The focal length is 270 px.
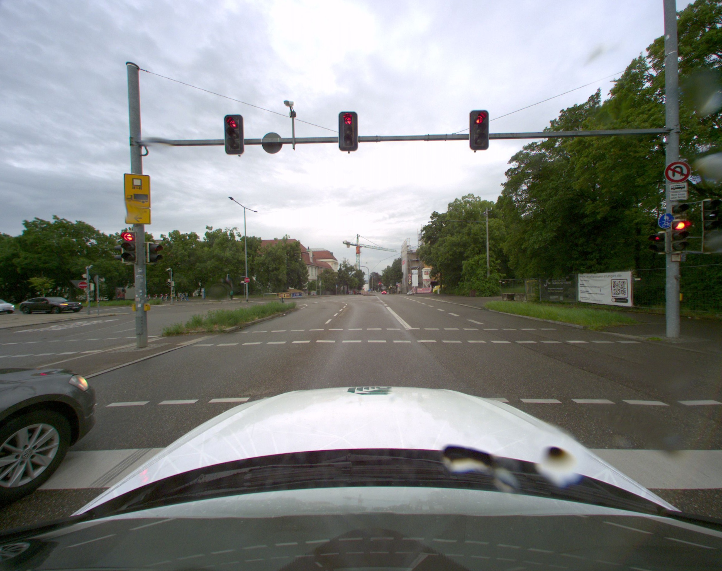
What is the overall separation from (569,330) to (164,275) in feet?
193

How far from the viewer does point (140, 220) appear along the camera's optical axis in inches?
298

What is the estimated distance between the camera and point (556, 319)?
36.9ft

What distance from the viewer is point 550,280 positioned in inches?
759

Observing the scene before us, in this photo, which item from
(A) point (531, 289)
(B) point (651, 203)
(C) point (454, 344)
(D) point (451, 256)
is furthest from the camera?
(D) point (451, 256)

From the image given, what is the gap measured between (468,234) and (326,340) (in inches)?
1402

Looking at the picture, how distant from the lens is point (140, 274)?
45677mm

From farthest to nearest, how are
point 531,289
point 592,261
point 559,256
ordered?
point 531,289 > point 559,256 > point 592,261

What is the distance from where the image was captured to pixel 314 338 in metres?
7.88

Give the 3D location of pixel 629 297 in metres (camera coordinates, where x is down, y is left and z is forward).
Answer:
(0.67, -13.18, 13.52)

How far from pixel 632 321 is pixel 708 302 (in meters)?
3.92

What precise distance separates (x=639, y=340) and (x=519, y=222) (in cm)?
1258

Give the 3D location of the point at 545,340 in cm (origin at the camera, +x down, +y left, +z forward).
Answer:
(157, -504, 757)

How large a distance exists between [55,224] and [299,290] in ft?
124

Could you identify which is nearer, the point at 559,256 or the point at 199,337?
the point at 199,337

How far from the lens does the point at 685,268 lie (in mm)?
11370

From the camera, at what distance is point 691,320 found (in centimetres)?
999

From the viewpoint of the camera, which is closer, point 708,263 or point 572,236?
point 708,263

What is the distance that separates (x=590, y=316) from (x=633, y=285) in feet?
18.1

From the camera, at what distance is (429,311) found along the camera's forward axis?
1634 cm

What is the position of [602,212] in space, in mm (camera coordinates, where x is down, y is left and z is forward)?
(-3173, -10608, 12097)

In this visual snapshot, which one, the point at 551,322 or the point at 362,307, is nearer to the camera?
the point at 551,322

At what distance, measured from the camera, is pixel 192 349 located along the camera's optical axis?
7082 millimetres
